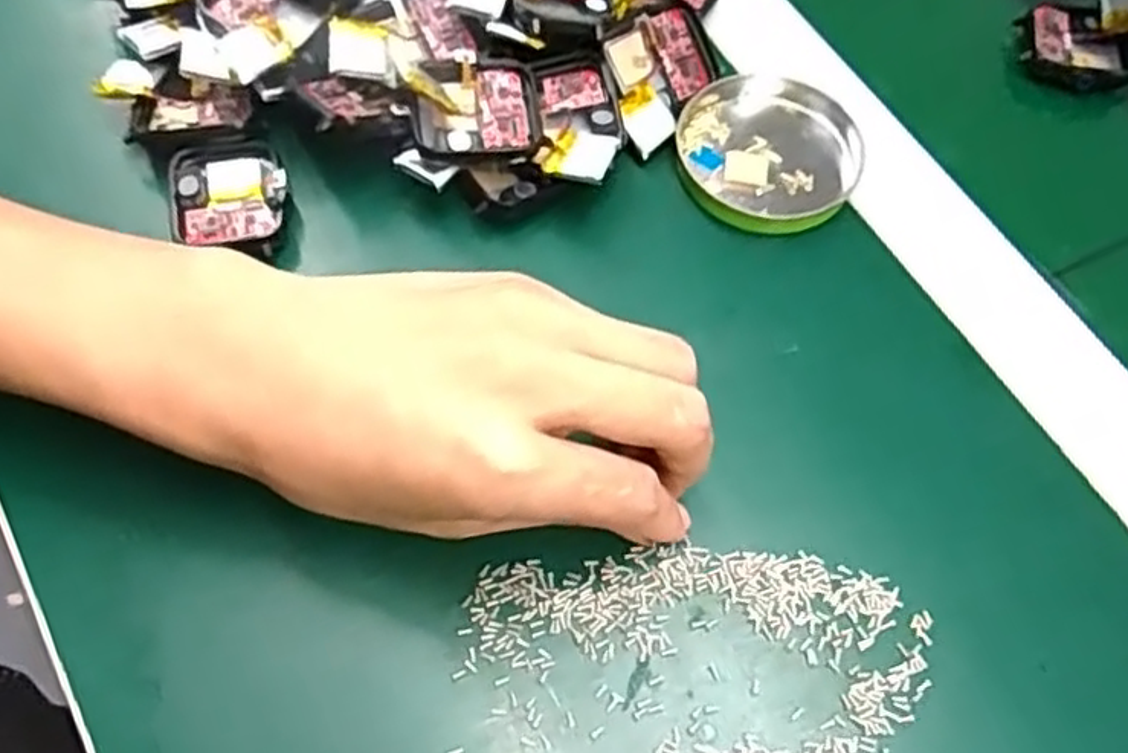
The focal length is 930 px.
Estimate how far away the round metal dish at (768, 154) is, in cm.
33.8
